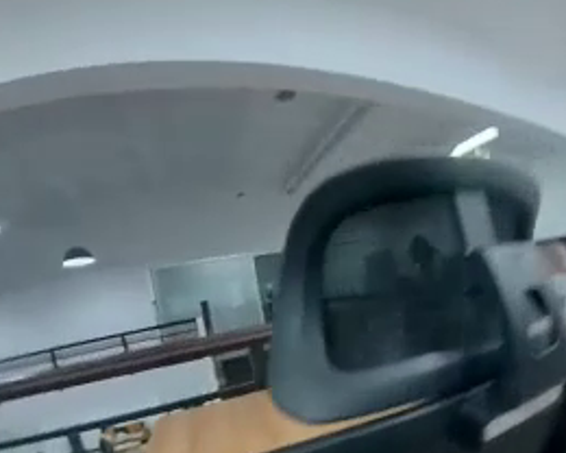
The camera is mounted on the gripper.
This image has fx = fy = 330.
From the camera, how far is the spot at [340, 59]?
1.60 m.
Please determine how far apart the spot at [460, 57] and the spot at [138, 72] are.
1.80 m.
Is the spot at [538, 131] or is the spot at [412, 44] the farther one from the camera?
The spot at [538, 131].
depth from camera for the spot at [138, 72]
1.40 m.
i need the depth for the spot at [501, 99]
1.90 m.
